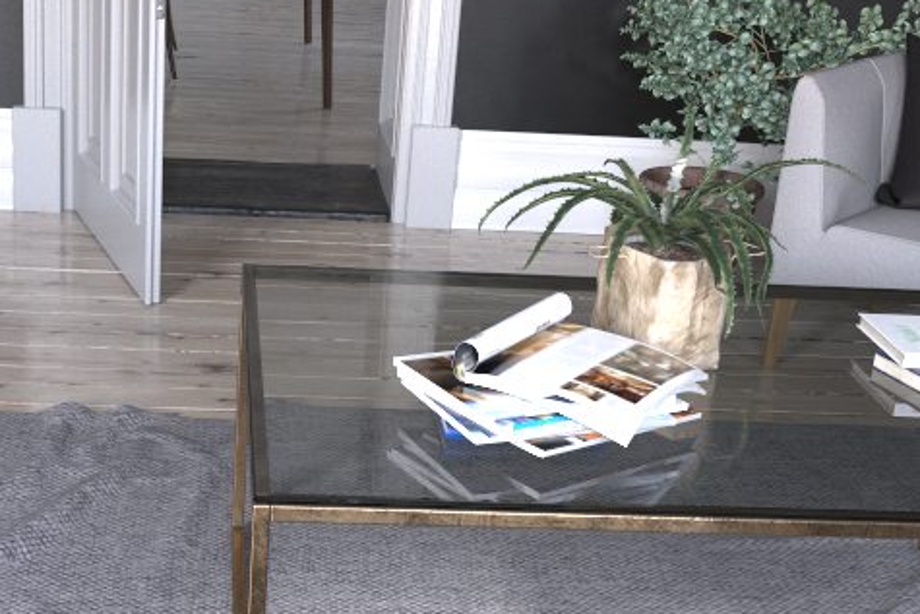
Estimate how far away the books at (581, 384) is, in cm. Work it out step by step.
Endpoints: (458, 360), (706, 377)
True size ≈ 36.3 cm
Apparent size = √((706 - 458)² + (377 - 360)²) = 249 px
Focal length ≈ 1720 px
Distance from the camera = focal length · true size / apparent size = 1720 · 36.3 / 249 = 250.7 cm
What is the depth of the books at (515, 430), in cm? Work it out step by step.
Endpoints: (442, 432), (591, 428)
True size ≈ 21.8 cm
Apparent size = √((591 - 442)² + (432 - 428)²) = 149 px
Distance from the camera = focal length · true size / apparent size = 1720 · 21.8 / 149 = 251.7 cm
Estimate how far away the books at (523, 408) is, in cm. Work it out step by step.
Endpoints: (396, 375), (684, 413)
True size ≈ 42.3 cm
Apparent size = √((684 - 396)² + (413 - 375)²) = 290 px
Distance from the camera = focal length · true size / apparent size = 1720 · 42.3 / 290 = 250.9 cm
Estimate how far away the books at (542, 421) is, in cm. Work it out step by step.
Endpoints: (407, 388), (685, 407)
True size ≈ 40.7 cm
Apparent size = √((685 - 407)² + (407 - 388)²) = 279 px
Distance from the camera = focal length · true size / apparent size = 1720 · 40.7 / 279 = 250.9 cm
